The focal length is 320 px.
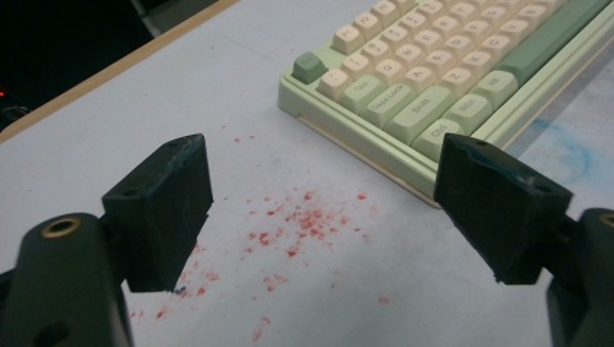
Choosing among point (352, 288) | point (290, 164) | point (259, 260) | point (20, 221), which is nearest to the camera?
point (352, 288)

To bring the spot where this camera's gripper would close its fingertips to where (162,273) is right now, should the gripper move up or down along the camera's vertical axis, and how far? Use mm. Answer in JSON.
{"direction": "down", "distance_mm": 29}

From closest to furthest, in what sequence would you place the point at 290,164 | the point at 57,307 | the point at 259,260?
1. the point at 57,307
2. the point at 259,260
3. the point at 290,164

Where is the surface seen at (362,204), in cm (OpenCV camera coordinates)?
(3.1, 1.7, 17.7)

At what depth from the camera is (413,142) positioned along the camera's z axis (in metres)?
0.164

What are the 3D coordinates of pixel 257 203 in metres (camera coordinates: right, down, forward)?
(-0.031, 0.018, 0.196)

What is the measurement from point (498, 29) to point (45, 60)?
68.16 inches

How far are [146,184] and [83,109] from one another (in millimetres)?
338

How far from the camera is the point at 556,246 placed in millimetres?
69

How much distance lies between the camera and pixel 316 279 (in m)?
0.157

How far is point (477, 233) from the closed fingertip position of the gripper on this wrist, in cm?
5.2

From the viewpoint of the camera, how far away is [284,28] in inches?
13.13

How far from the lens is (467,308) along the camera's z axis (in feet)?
0.435

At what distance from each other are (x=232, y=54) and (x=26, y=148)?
22.5cm

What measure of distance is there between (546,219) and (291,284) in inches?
4.61

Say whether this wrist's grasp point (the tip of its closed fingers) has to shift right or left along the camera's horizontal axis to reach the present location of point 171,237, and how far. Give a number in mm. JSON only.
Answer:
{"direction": "left", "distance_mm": 39}

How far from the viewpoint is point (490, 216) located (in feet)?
0.266

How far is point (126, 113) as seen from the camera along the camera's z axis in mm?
305

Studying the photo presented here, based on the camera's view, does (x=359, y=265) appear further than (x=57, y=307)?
Yes

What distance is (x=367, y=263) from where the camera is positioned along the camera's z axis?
156 millimetres

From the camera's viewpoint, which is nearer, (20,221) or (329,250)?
(329,250)

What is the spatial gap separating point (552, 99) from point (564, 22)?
47 millimetres

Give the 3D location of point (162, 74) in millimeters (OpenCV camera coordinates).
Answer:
(-156, -108, 338)

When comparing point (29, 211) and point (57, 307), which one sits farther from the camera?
point (29, 211)

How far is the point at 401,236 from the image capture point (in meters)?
0.160

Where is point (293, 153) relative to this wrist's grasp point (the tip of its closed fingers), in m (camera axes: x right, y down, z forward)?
(-0.014, -0.009, 0.108)

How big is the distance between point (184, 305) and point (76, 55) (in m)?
1.663
